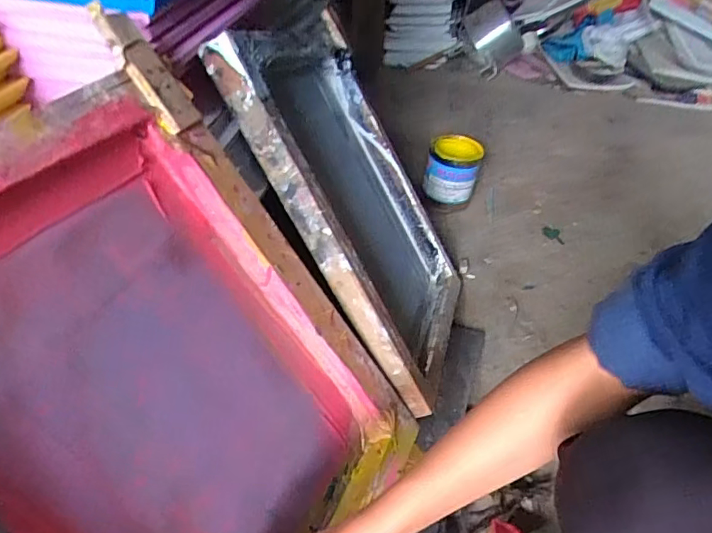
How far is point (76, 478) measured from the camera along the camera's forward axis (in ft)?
1.145

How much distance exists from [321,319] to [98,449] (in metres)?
0.229

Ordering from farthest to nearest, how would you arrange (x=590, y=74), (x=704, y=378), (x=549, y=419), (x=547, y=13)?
(x=547, y=13) → (x=590, y=74) → (x=549, y=419) → (x=704, y=378)

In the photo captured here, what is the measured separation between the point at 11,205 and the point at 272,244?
0.215 m

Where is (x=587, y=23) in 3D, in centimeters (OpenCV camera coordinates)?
(81.3, -85.3, 180.3)

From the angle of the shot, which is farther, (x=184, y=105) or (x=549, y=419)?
(x=184, y=105)

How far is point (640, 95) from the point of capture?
1.693m

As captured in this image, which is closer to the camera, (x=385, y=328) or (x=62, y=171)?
(x=62, y=171)

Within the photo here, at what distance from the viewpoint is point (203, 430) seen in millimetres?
432

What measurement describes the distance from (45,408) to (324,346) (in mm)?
252

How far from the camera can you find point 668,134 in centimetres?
150.7

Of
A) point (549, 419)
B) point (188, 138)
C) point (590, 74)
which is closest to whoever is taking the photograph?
point (549, 419)

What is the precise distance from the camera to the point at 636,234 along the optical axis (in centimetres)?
104.1

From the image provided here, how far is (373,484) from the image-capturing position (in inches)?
20.49

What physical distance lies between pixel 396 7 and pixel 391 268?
1.322 m

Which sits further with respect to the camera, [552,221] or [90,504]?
[552,221]

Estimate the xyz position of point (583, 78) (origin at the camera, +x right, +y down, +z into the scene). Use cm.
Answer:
(78.3, -64.6, 176.3)

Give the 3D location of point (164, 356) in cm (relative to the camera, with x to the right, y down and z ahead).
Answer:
(-16.0, 7.5, 42.8)

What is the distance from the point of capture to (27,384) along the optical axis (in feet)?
1.126

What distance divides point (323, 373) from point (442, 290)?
349 mm

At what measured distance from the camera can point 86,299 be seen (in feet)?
1.258

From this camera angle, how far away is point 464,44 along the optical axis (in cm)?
187.4

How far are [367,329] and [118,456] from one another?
0.914 ft
